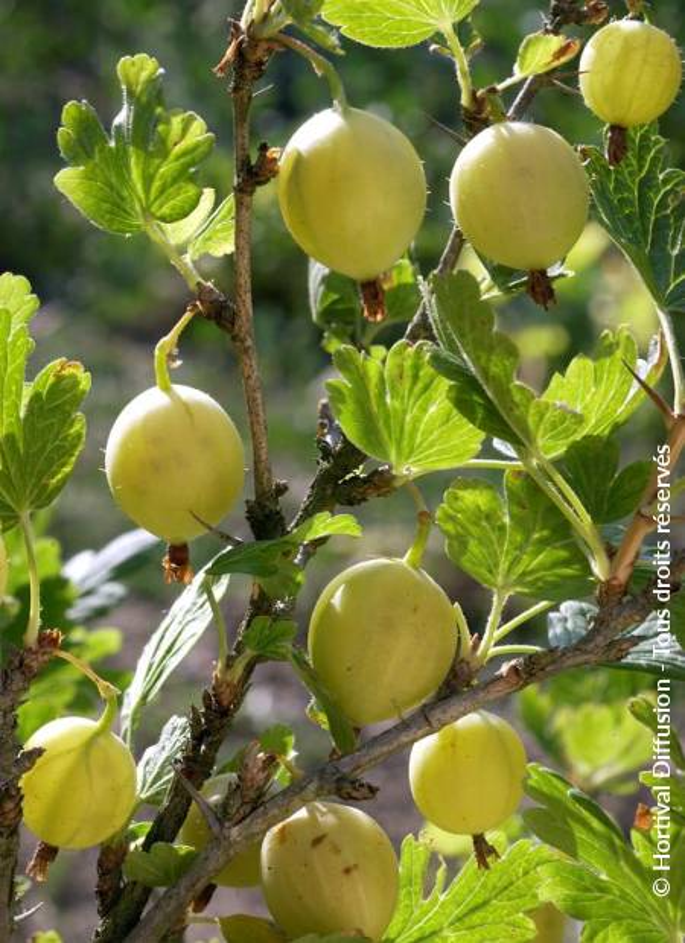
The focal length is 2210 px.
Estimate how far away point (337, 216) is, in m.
0.284
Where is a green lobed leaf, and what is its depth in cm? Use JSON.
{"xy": [516, 400], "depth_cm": 28.1}
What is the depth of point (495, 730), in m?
0.305
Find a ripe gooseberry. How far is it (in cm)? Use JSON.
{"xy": [352, 192], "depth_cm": 28.3}
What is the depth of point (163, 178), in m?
0.293
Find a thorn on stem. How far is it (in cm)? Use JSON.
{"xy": [653, 396], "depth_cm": 28.8}
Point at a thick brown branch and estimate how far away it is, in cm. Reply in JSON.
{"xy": [241, 323], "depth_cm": 29.7}
